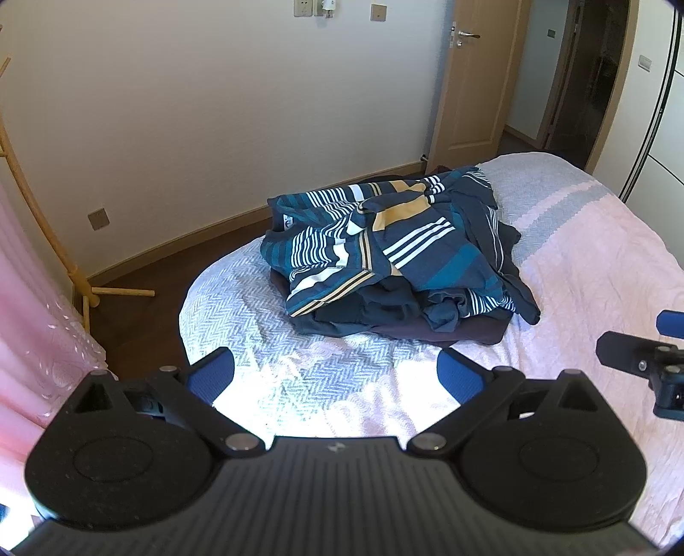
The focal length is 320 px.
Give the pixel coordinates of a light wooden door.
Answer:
[475, 81]

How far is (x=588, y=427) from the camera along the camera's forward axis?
2.07 inches

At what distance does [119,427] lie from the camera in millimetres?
54

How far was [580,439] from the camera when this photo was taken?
0.049m

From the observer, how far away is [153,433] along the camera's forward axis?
56mm

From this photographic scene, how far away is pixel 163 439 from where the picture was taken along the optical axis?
0.054m

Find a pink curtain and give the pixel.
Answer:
(26,308)
